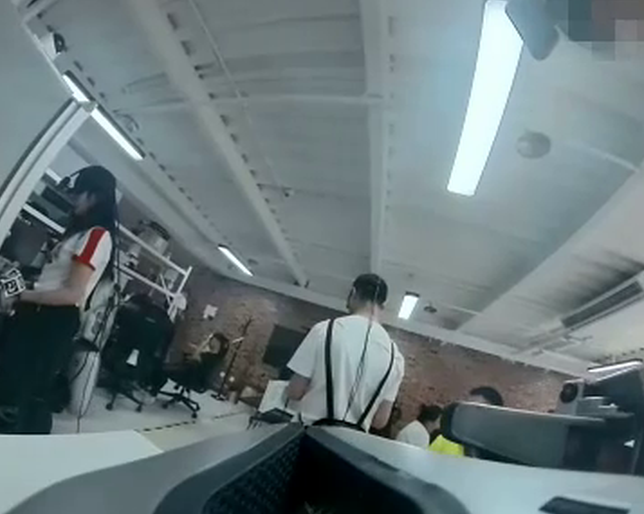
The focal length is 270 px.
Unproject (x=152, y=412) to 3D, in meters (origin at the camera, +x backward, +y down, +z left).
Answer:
(-2.495, 1.744, 1.930)

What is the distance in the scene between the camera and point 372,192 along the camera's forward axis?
7.780 feet

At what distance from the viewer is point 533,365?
4.234 m

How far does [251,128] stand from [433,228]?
6.803ft

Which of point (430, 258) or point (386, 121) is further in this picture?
point (430, 258)

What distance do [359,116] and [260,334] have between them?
163.12 inches

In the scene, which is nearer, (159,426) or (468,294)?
(159,426)

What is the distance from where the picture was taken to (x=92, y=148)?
276.4 cm

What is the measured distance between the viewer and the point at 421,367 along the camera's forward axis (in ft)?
15.159

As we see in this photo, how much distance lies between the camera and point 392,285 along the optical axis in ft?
14.892

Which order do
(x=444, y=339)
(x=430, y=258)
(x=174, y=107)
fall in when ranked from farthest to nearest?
1. (x=444, y=339)
2. (x=430, y=258)
3. (x=174, y=107)

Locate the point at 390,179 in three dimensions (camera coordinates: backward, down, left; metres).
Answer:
(-2.453, -0.711, -0.623)

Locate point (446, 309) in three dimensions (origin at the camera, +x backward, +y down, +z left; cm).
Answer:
(-447.0, 87.3, -215.4)

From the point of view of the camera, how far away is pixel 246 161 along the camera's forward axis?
2876mm

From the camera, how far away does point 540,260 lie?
2.350m

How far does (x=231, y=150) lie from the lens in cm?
265.0

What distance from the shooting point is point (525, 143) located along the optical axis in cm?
126.3

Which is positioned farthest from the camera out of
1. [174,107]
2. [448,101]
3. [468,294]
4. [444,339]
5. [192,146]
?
[444,339]

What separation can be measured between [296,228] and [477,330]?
3.683m

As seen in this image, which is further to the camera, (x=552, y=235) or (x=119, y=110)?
(x=119, y=110)

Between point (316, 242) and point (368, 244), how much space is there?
32.59 inches

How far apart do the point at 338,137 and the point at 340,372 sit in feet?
6.128

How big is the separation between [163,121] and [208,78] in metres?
1.020
